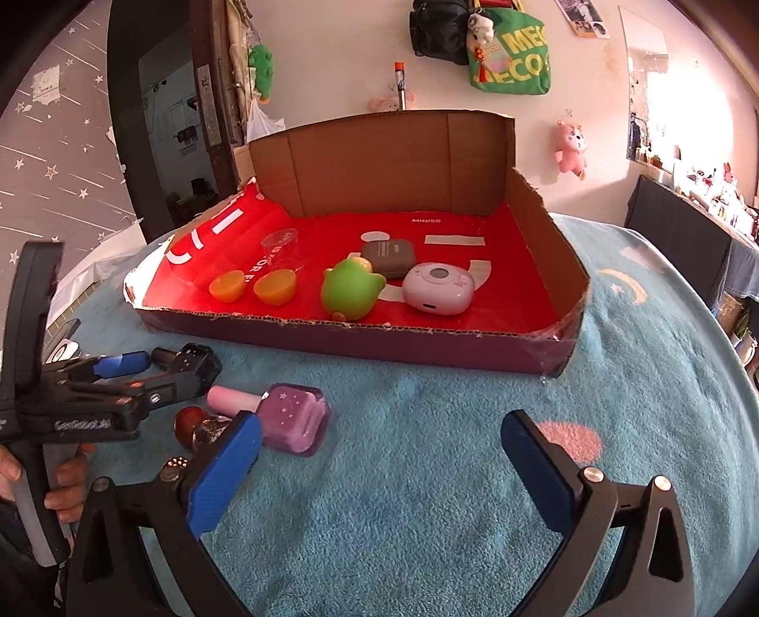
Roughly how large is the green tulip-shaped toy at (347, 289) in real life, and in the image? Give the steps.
True span: about 4.3 cm
Edges: (327, 311), (371, 266)
Span in pixels = sqrt((371 - 327)^2 + (311 - 266)^2) = 63 px
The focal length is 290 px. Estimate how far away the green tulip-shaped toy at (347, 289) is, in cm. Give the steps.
Distance = focal length * true span / span in pixels = 290 * 4.3 / 63 = 19.8 cm
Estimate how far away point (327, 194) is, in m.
0.364
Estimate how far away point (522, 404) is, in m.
0.145
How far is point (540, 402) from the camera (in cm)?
14.4
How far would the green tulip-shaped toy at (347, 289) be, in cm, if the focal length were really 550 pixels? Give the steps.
Distance = focal length * true span / span in pixels = 550 * 4.3 / 63 = 37.5 cm
